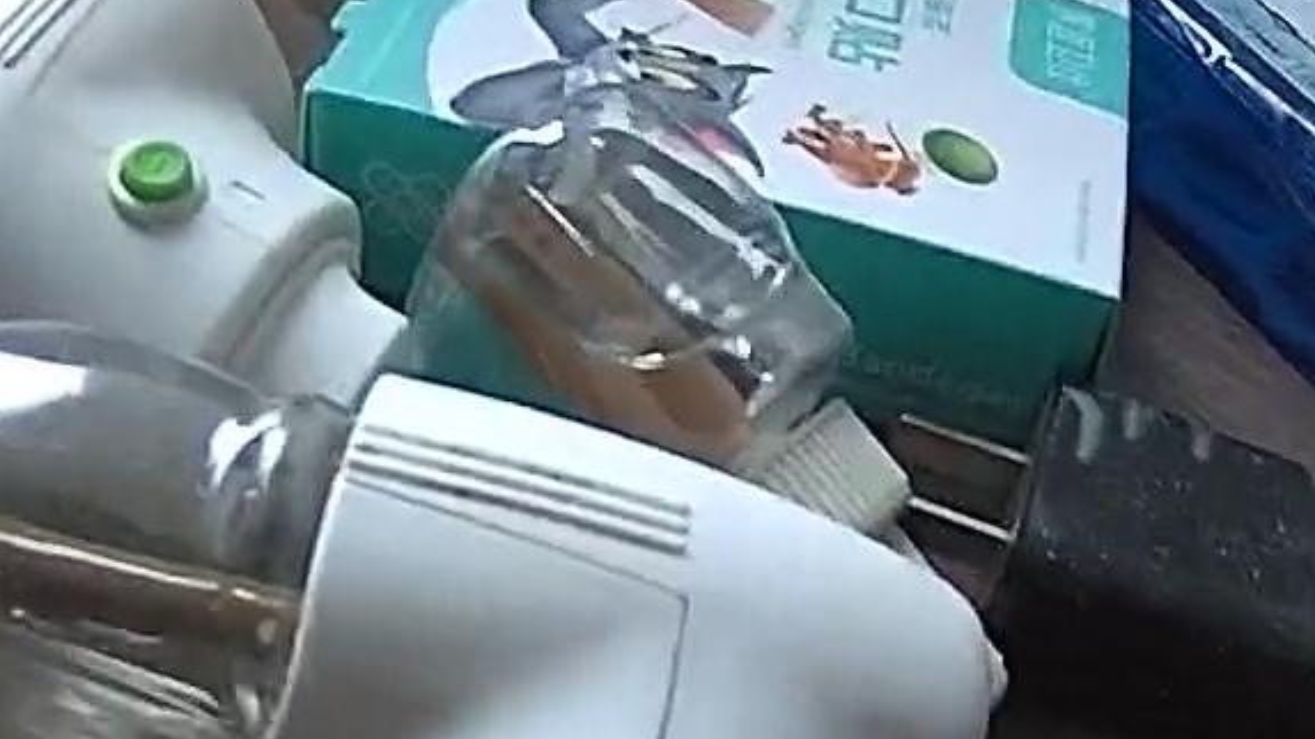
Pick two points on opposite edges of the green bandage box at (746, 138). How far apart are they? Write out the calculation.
Physical span ≈ 9.8 cm
Opposite edges: (335, 39), (1122, 229)
Apparent span = √((1122 − 335)² + (229 − 39)²) = 810 px
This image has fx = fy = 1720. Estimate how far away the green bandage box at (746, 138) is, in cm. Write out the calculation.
Distance = focal length × physical span ÷ apparent span = 1720 × 9.8 ÷ 810 = 20.8 cm
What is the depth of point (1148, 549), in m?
0.175
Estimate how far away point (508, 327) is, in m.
0.174
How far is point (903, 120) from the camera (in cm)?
20.4
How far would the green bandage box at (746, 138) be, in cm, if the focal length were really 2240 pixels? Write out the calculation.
Distance = focal length × physical span ÷ apparent span = 2240 × 9.8 ÷ 810 = 27.1 cm
